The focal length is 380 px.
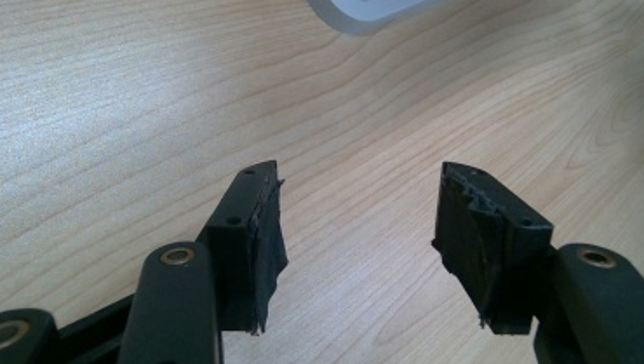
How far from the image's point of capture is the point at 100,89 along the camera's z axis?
0.123 m

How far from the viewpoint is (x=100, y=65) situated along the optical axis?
123 millimetres

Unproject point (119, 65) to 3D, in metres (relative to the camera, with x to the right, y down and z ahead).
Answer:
(-0.068, -0.039, 0.126)

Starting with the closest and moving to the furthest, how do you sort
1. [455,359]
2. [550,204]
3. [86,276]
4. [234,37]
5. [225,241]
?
[225,241], [86,276], [234,37], [455,359], [550,204]

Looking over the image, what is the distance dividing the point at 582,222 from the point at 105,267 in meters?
0.285

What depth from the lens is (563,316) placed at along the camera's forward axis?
0.068 m

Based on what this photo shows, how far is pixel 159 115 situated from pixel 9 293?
6.8cm

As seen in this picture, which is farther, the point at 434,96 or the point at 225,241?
the point at 434,96

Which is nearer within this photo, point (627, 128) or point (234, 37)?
point (234, 37)

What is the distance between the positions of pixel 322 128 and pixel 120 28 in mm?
82

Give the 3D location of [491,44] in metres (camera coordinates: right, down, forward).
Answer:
(0.101, -0.082, 0.225)

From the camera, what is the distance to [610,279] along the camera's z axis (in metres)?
0.063

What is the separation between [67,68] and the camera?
4.67 inches

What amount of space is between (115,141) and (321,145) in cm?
7.7

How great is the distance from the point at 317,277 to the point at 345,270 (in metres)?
0.014

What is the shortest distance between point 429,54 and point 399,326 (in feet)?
0.450

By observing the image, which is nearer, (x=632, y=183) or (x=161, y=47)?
(x=161, y=47)

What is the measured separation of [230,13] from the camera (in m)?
0.147

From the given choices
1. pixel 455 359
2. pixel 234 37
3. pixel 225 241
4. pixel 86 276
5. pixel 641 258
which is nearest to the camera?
pixel 225 241

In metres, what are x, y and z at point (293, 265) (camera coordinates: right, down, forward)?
(-0.011, 0.033, 0.151)

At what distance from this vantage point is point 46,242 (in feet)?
0.368

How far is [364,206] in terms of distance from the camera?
0.557 feet

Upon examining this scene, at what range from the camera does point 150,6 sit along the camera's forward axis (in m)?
0.133
